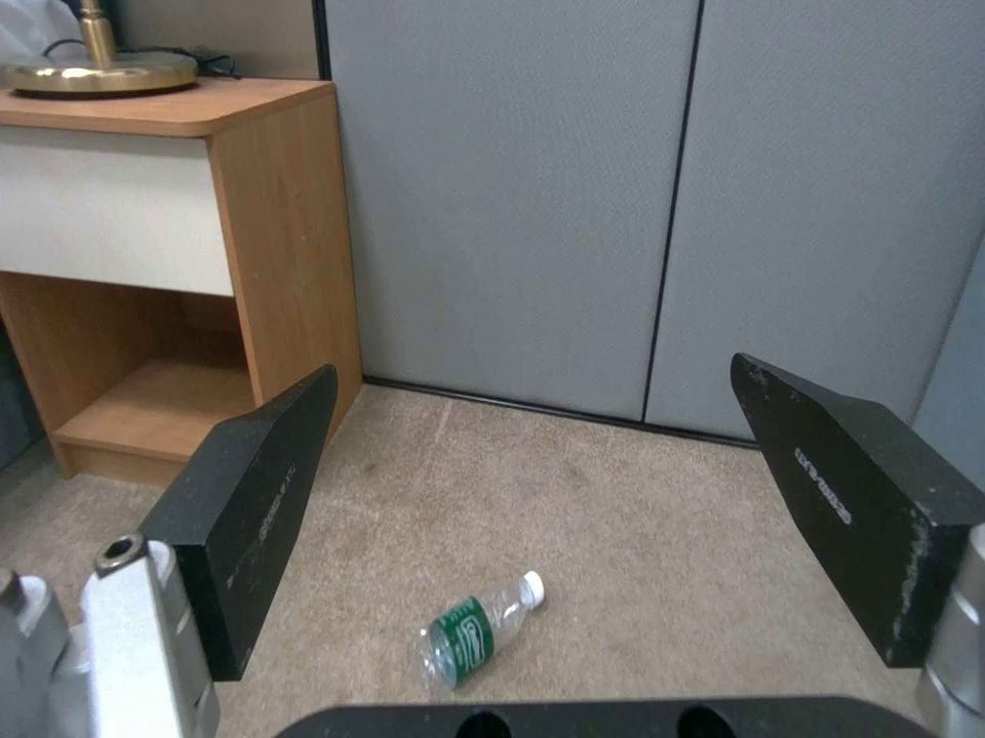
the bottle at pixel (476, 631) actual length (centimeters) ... 17.5
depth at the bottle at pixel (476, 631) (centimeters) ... 56.4
